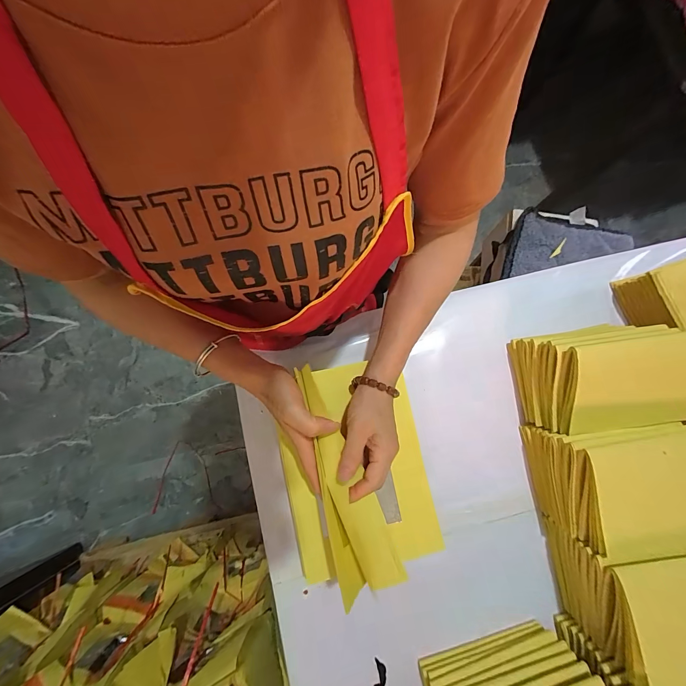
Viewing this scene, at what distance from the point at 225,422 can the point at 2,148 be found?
125.7cm

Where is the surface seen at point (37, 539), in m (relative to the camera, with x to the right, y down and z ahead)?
(-1.183, 0.763, 1.211)

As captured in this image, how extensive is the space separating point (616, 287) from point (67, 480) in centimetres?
183.2

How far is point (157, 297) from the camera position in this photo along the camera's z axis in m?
0.212

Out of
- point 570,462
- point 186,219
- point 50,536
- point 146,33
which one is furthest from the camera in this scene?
point 50,536

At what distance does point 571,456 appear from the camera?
36.3 centimetres

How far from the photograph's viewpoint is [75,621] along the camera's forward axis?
2.451 ft

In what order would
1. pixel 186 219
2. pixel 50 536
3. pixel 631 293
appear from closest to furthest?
pixel 186 219, pixel 631 293, pixel 50 536

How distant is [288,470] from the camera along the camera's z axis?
0.367 m

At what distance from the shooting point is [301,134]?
15.4 cm

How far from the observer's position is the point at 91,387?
131.8cm

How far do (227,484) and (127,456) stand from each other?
1.401ft

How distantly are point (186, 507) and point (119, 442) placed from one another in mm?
392

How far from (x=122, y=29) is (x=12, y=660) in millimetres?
1198

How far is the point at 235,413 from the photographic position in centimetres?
130.3

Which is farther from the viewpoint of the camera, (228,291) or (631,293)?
(631,293)

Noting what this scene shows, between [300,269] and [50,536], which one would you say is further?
[50,536]

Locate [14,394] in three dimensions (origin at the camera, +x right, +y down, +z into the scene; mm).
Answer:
(-1382, 215, 1314)

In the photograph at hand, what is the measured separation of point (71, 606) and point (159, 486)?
440mm

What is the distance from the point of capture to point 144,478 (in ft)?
4.120

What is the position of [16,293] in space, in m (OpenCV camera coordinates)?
(-1.456, -0.223, 1.395)

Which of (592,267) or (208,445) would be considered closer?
(592,267)

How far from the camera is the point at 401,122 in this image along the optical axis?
0.178m
